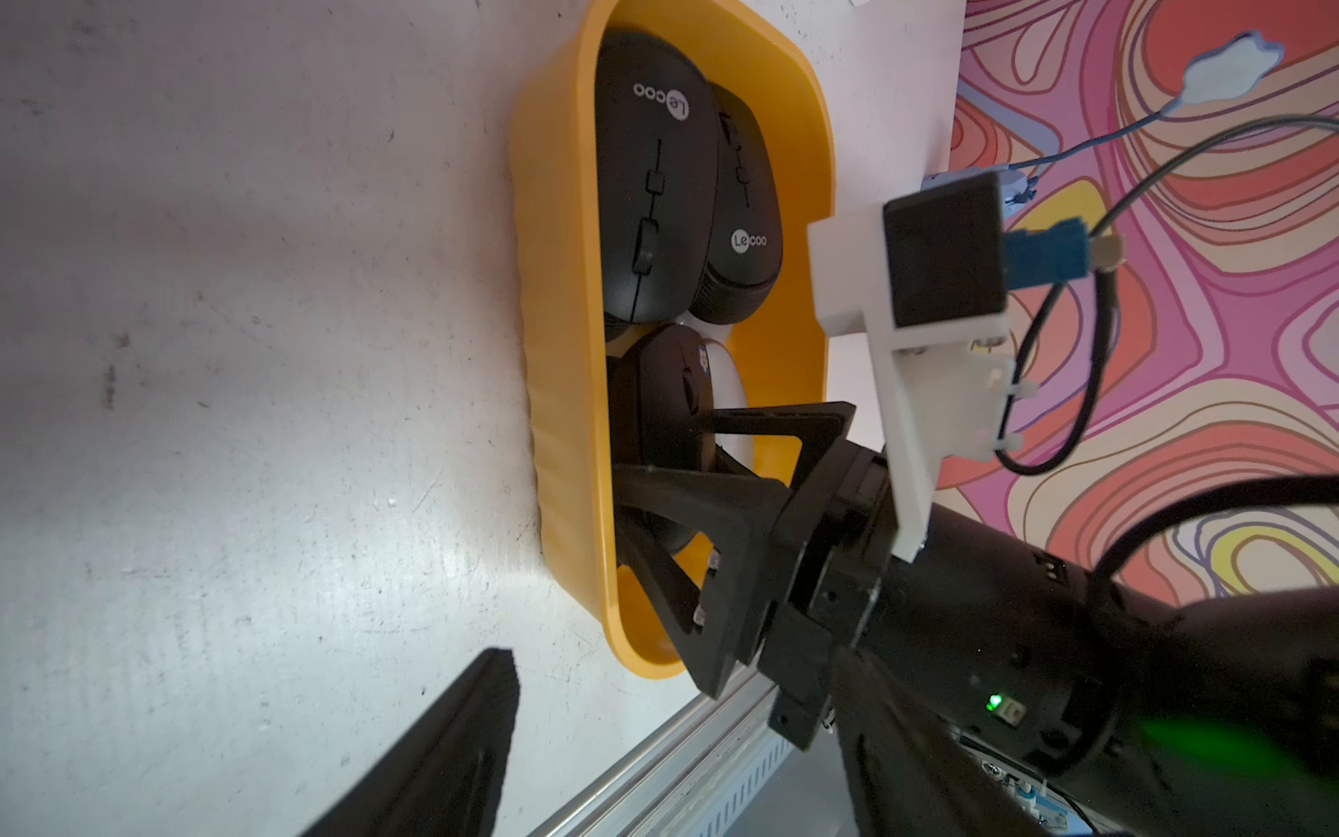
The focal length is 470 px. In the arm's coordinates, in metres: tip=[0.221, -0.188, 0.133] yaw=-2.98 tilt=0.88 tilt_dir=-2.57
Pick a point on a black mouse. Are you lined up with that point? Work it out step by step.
Black mouse: at (657, 129)
Going straight down, the gripper lands at: (429, 519)
Offset right in the picture ≈ 0.057 m
Offset up in the picture ≈ 0.126 m
Picture right, in the arm's axes = (cos(yaw), sin(yaw)) = (cos(-2.98), sin(-2.98)) = (-0.987, -0.161)
Picture up, in the arm's axes = (-sin(yaw), cos(yaw)) = (0.161, -0.987)
Move = offset right * picture right + offset up * picture up = 0.057 * (-0.987, -0.161) + 0.126 * (0.161, -0.987) = (-0.036, -0.134) m
Target = tip + move = (0.221, -0.188) + (-0.036, -0.134) = (0.185, -0.322) m
Distance to move = sqrt((-0.036)^2 + (-0.134)^2) = 0.139 m
Lined up (within 0.02 m)? 0.139 >= 0.02, so no
